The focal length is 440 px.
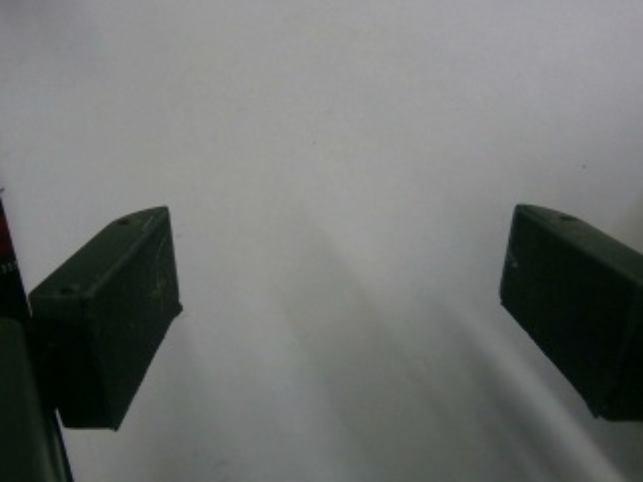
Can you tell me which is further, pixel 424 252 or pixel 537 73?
pixel 537 73

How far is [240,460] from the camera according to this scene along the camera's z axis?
0.117m

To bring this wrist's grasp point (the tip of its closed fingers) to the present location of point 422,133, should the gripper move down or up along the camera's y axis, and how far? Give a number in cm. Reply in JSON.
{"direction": "up", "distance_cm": 4.8}

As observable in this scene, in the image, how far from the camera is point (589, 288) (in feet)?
0.262

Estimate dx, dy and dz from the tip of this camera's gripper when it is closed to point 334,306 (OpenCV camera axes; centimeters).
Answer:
(-0.1, 1.2, 2.3)

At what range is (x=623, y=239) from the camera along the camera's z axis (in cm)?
13.3

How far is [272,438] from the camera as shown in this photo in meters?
0.119

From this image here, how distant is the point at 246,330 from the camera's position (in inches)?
5.33

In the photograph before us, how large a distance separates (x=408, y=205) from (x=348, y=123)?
0.044 metres

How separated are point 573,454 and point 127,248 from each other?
0.375 feet

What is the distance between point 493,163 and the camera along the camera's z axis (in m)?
0.152

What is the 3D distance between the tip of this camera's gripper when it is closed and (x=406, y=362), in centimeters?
3.4

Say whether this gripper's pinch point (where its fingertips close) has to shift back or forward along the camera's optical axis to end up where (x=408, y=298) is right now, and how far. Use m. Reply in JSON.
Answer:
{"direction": "forward", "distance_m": 0.021}

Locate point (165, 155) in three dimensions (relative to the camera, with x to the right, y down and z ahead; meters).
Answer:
(-0.063, -0.035, 0.175)

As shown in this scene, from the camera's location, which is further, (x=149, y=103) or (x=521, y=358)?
(x=149, y=103)

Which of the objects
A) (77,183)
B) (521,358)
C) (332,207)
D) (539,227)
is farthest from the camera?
(77,183)

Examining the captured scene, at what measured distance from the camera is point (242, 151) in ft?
0.561

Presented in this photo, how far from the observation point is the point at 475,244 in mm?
139

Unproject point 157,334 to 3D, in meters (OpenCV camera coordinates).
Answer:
(-0.034, 0.020, 0.090)

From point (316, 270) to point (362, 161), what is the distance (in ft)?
0.150

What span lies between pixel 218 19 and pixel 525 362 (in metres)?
0.202

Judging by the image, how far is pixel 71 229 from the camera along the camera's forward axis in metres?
0.164

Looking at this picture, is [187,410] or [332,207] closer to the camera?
[187,410]

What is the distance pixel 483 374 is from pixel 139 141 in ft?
0.515

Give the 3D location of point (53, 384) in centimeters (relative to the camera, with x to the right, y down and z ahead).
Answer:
(-4.3, 2.3, 6.7)

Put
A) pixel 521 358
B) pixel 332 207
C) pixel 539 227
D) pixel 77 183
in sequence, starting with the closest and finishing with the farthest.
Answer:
pixel 539 227 < pixel 521 358 < pixel 332 207 < pixel 77 183
